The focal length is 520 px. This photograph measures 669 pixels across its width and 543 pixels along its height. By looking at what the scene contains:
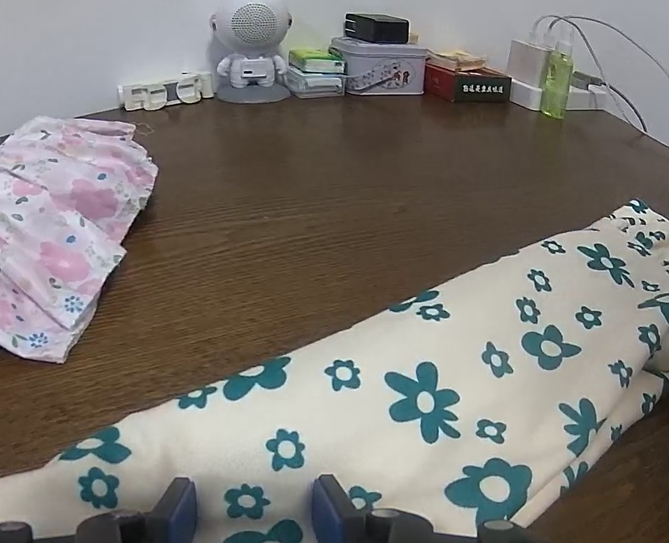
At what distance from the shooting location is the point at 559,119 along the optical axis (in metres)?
0.62

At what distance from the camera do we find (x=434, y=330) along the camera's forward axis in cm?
21.1

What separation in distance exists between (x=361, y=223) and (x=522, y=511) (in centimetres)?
22.1

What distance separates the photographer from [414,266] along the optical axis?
299mm

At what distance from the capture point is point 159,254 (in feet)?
0.96

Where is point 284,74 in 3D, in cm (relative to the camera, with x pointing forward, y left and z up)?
(58.4, 5.1, 23.4)

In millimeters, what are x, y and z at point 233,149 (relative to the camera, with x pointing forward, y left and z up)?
(440, 84, 108)

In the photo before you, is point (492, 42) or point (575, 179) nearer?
point (575, 179)

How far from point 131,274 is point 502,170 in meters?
0.32

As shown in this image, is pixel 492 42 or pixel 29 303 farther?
pixel 492 42

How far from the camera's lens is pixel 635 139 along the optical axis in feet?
2.07

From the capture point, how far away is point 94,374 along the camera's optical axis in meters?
0.21

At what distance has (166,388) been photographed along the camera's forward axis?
20.8 cm

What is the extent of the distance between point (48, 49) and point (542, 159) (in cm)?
54.0

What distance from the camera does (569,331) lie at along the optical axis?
22.1cm

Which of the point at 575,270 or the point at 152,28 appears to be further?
the point at 152,28

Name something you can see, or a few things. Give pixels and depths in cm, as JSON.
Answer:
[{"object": "white robot speaker", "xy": [249, 44], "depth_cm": 53.3}, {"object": "green bottle", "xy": [558, 82], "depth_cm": 61.6}]

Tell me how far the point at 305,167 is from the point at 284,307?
180mm
